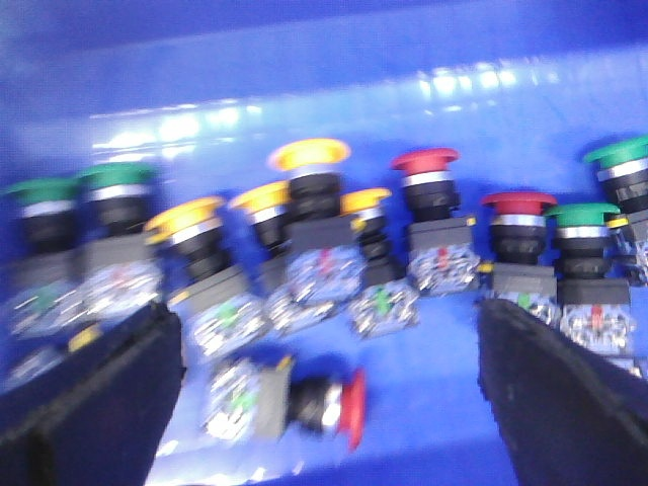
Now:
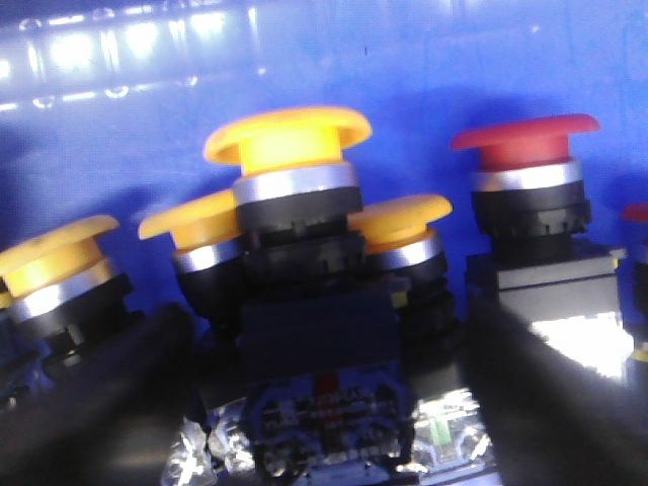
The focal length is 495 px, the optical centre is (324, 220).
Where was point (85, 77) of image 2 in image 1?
[196, 135]
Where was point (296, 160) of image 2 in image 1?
[313, 161]
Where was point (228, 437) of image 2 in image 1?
[275, 307]
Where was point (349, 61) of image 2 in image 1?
[337, 126]
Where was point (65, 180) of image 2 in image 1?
[186, 186]
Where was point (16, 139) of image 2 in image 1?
[161, 164]
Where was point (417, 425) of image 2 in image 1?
[373, 302]
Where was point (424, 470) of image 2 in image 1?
[377, 327]
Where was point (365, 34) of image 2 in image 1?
[345, 113]
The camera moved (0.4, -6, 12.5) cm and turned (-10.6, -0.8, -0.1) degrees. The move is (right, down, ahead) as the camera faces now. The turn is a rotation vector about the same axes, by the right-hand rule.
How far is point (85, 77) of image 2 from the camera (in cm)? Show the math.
Match in image 1: (196, 135)
Lens distortion: small
Corrected for the turn = (196, 135) rotated by (10.6, 0.8, 0.1) degrees = (197, 37)
Shift in x = 197 - 85 = 112 px
Pixels from centre = 197 - 324 = -127 px
Depth = (focal length * move right - pixels from centre * move ahead) / shift = (495 * 0.4 - (-127) * 12.5) / 112 = (198 - (-1587.5)) / 112 = 1785.5 / 112 = 15.9 cm
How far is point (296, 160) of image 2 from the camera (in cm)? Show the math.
Match in image 1: (313, 161)
Lens distortion: small
Corrected for the turn = (313, 161) rotated by (10.6, 0.8, 0.1) degrees = (320, 65)
Shift in y = 65 - 160 = -95 px
Pixels from centre = 65 - 220 = -155 px
Depth = (focal length * move down - pixels from centre * move ahead) / shift = (495 * (-6) - (-155) * 12.5) / (-95) = (-2970 - (-1937.5)) / (-95) = -1032.5 / (-95) = 10.9 cm
